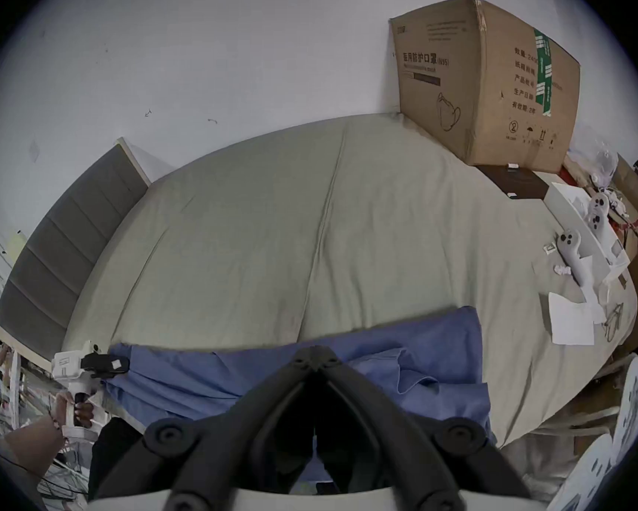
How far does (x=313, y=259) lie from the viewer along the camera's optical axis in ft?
1.139

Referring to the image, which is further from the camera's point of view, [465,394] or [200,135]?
[200,135]

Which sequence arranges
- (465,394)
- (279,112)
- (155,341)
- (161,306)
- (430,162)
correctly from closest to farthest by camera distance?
(465,394), (155,341), (161,306), (430,162), (279,112)

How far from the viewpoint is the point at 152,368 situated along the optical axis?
0.826 feet

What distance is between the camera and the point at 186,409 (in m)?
0.198

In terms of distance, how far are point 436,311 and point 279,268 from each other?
0.251 metres

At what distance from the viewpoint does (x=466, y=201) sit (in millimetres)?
375

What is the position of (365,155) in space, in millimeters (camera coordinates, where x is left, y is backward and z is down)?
(-135, -555, -286)

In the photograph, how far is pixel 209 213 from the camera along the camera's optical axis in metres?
0.517

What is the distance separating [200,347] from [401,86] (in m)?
1.192

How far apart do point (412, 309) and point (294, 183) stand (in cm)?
40.7

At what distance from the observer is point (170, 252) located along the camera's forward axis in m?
0.452

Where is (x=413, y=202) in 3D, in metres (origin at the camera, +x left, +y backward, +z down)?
(-0.192, -0.396, -0.108)

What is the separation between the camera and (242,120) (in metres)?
0.860

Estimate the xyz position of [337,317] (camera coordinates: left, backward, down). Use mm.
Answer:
(-25, -276, 84)

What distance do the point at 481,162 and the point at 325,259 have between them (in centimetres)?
55.6

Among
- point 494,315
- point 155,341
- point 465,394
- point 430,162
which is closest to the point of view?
point 465,394

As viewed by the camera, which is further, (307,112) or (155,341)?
(307,112)

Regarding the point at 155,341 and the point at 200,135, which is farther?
the point at 200,135

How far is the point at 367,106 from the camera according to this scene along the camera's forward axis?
0.849 metres

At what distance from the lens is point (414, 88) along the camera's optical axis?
63.1 cm

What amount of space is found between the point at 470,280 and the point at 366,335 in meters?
0.186

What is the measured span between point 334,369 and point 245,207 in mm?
483
